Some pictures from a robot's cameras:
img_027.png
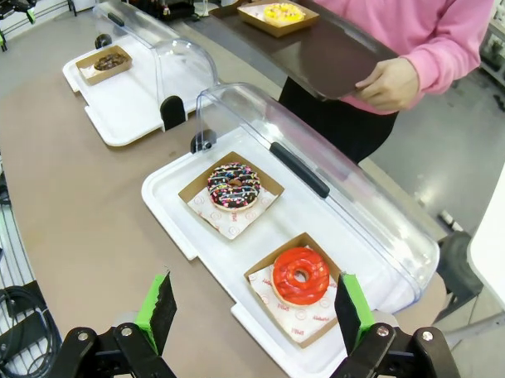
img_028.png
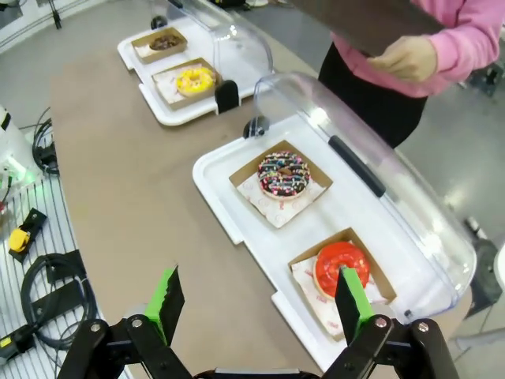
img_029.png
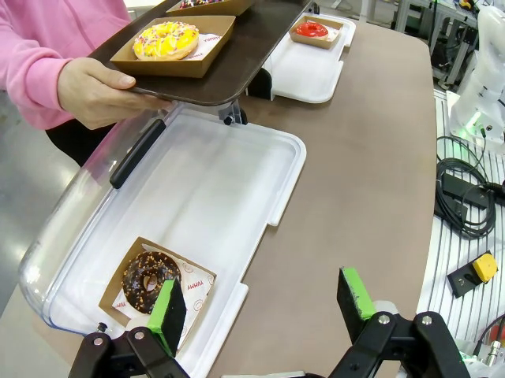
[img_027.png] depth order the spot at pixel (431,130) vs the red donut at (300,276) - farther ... The spot at pixel (431,130).
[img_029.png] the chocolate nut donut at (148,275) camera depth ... 38.4 cm.
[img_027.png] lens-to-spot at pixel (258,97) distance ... 45.5 cm.
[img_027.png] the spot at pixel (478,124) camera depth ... 240.5 cm.
